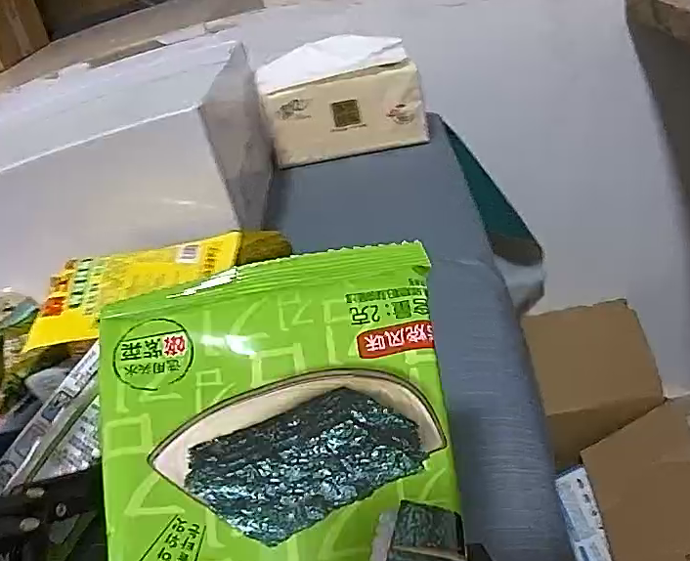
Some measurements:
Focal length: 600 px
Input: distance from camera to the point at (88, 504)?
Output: The point at (88, 504) sits about 8.5 inches away.
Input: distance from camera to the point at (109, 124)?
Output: The point at (109, 124) sits about 20.9 inches away.
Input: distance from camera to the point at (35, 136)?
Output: The point at (35, 136) sits about 20.9 inches away.
